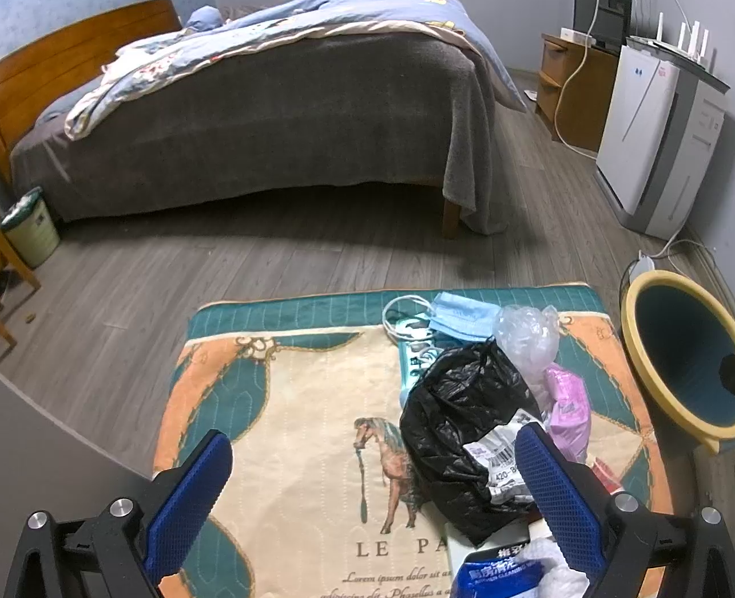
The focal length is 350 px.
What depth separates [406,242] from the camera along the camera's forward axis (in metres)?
0.842

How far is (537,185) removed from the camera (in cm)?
103.1

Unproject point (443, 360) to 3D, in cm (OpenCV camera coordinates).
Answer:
(6.0, 4.8, 27.1)

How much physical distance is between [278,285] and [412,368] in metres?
0.507

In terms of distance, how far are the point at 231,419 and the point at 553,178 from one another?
4.022 ft

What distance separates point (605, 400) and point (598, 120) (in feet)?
4.843

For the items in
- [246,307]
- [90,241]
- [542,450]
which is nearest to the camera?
[542,450]

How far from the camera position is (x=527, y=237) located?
0.844 metres

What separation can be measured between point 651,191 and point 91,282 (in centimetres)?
173.6

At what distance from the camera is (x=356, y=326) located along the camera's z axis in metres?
0.372

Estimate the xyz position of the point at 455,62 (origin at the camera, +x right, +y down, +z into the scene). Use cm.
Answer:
(16.0, -45.0, 54.2)

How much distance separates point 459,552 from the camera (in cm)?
20.8

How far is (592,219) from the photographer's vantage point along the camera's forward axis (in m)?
0.906

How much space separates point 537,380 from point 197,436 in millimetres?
324

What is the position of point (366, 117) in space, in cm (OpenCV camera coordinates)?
(-0.3, -37.7, 66.4)

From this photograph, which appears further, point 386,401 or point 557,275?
point 557,275

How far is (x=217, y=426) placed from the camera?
310 millimetres

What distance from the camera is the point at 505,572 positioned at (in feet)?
0.565

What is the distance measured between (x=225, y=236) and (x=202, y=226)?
0.120 meters

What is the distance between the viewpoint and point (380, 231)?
34.39 inches

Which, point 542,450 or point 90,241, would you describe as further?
point 90,241

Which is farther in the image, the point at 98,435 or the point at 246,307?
the point at 98,435

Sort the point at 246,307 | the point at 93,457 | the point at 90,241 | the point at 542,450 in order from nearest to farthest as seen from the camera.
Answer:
the point at 542,450 < the point at 93,457 < the point at 246,307 < the point at 90,241
